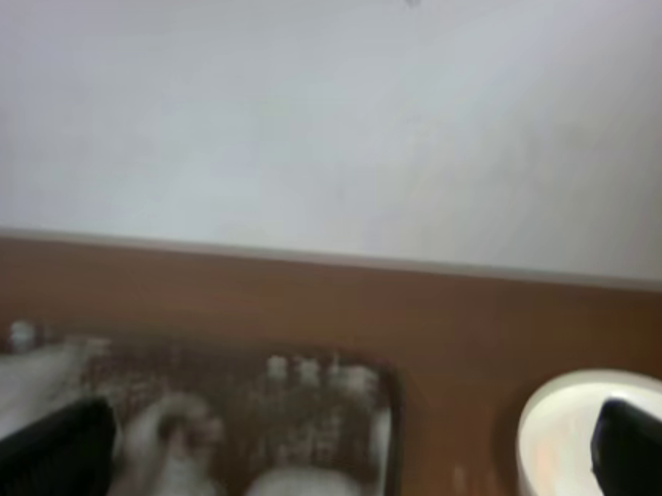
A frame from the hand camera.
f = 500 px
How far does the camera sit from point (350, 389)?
about 460 millimetres
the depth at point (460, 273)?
about 655 millimetres
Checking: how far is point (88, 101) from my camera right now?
about 641 millimetres
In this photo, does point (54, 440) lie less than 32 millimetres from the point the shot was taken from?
no
